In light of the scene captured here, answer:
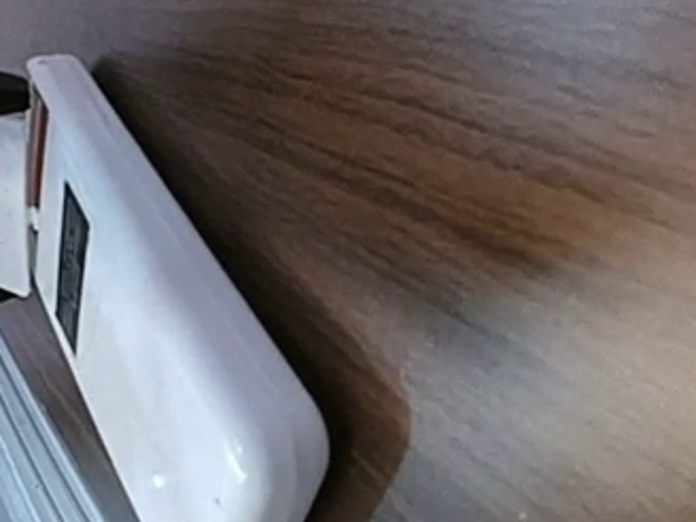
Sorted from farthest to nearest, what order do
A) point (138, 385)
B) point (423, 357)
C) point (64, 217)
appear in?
point (64, 217)
point (138, 385)
point (423, 357)

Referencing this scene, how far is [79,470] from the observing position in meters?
0.236

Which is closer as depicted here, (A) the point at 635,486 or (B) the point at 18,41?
(A) the point at 635,486

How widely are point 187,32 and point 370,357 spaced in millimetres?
72

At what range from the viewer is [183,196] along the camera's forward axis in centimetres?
13.7

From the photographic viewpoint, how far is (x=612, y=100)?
6.4 cm

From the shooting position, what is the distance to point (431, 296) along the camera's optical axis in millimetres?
87

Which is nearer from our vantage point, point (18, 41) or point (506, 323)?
point (506, 323)

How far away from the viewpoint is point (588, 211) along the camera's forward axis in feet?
0.223

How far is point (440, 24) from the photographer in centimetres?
8.0

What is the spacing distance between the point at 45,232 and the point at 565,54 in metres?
0.129

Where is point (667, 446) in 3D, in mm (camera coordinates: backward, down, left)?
(-63, 17, -31)

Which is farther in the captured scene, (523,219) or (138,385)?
(138,385)

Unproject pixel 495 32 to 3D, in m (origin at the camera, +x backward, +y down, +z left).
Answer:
(-0.074, -0.025, -0.016)

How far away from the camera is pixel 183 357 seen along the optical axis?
0.339ft

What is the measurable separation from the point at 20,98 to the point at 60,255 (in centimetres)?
4.1

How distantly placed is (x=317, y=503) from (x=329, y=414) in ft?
0.057

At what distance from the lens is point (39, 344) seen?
10.05 inches

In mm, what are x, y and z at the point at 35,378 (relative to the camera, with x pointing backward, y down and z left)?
(-273, 47, 128)

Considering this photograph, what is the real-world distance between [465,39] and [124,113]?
0.337 feet

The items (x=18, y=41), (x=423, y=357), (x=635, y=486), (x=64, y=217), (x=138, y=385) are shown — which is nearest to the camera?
(x=635, y=486)

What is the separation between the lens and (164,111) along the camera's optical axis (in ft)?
0.460

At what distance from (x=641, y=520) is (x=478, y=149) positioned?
4.3cm
